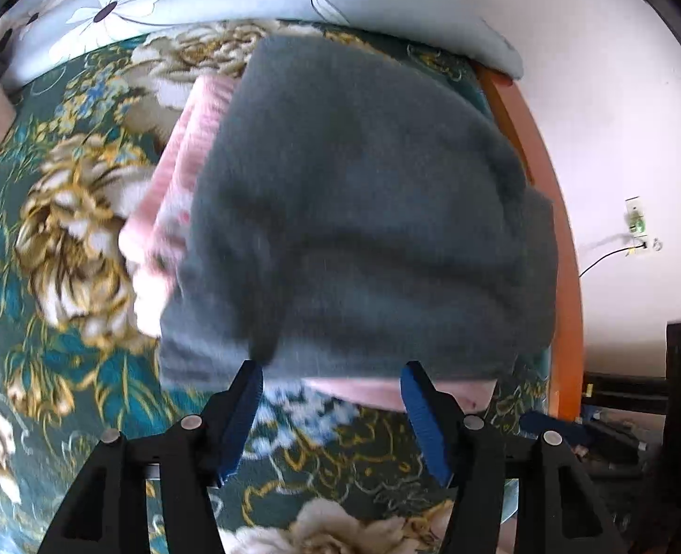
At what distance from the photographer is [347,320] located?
0.432 feet

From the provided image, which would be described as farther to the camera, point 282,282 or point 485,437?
point 282,282

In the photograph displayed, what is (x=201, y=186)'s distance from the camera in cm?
11.5

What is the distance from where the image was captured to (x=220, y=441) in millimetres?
63

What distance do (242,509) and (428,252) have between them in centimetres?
24.6

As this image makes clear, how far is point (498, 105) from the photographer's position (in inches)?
14.39

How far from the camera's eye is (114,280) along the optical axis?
17.9cm

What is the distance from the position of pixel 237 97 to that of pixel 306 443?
0.24 metres

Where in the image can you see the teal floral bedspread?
[64,251]

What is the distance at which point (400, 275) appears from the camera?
5.48 inches

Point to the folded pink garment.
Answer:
(175, 168)

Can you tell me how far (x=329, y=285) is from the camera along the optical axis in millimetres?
130

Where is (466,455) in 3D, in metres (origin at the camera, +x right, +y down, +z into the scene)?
(0.035, 0.048, 0.062)

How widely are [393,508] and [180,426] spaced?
252 mm

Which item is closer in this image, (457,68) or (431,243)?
(431,243)

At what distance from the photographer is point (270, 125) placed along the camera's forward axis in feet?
0.39

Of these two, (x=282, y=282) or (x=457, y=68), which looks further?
(x=457, y=68)

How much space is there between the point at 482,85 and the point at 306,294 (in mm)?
499

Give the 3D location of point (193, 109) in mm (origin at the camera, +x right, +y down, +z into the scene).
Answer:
(-96, -112, 149)

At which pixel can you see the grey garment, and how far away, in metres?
[358, 215], 0.135 metres
